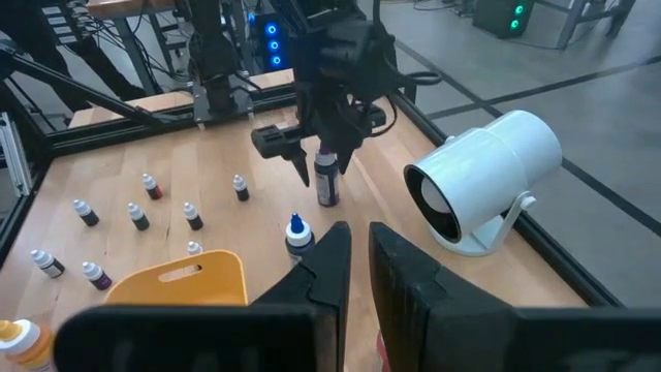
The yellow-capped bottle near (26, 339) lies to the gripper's left.
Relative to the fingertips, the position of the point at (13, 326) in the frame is lower.
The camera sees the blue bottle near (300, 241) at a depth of 375 millimetres.
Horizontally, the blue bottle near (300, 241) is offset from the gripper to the left.
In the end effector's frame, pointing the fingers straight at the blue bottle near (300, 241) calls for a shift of 44 millimetres to the left and 135 millimetres down.
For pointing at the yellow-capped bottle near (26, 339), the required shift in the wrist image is down.
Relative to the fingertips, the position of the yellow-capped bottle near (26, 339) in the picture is lower.
